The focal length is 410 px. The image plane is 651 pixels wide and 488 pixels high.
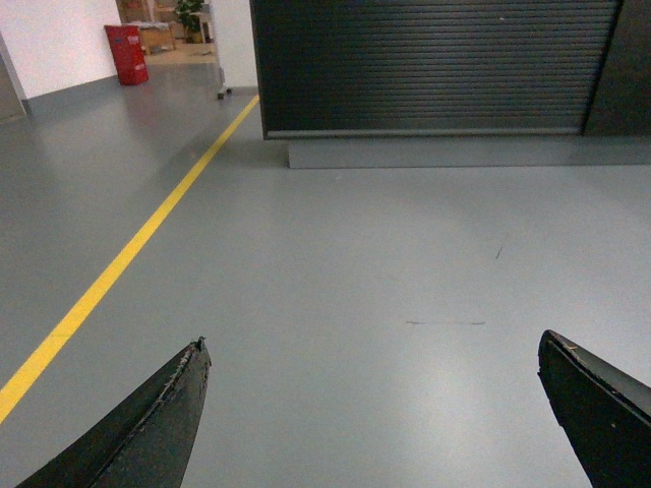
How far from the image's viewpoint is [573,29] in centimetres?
151.6

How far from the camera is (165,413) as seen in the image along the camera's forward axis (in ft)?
0.256

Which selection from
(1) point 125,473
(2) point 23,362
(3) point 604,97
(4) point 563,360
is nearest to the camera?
(1) point 125,473

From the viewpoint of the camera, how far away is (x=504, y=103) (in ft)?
5.414

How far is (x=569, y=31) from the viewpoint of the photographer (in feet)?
4.981

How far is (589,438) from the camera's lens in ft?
0.268

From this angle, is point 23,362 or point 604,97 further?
point 604,97

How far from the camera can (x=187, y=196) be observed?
1.595m

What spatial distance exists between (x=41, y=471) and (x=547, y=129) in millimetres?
1955

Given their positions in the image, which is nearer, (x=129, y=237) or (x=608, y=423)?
(x=608, y=423)

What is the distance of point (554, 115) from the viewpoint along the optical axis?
1.671 meters

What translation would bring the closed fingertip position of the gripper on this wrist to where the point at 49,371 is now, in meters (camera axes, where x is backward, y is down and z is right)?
(-0.742, 0.229, -0.607)

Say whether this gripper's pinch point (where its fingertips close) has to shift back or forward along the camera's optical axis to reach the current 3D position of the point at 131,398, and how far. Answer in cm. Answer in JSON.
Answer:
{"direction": "back", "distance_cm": 2.1}

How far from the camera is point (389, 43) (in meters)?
1.552

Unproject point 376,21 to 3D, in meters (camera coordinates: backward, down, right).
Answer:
(-1.517, -0.858, 0.151)

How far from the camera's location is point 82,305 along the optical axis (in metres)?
1.018

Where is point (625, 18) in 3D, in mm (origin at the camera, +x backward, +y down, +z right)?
(-1485, -849, 1051)

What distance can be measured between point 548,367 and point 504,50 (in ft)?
5.802

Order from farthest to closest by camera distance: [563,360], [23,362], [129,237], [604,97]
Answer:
[604,97], [129,237], [23,362], [563,360]

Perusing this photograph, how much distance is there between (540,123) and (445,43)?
1.723 feet

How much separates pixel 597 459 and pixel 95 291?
120.3 centimetres

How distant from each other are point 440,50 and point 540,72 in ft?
1.332

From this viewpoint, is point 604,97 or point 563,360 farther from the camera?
point 604,97

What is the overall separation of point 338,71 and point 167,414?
1.697 metres

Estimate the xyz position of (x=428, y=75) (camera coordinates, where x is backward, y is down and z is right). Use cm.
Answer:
(-160.5, -69.4, 36.4)

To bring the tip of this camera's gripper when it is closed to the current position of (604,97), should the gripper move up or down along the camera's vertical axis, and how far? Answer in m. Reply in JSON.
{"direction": "up", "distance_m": 0.640}

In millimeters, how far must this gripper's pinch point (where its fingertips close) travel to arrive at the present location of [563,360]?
42
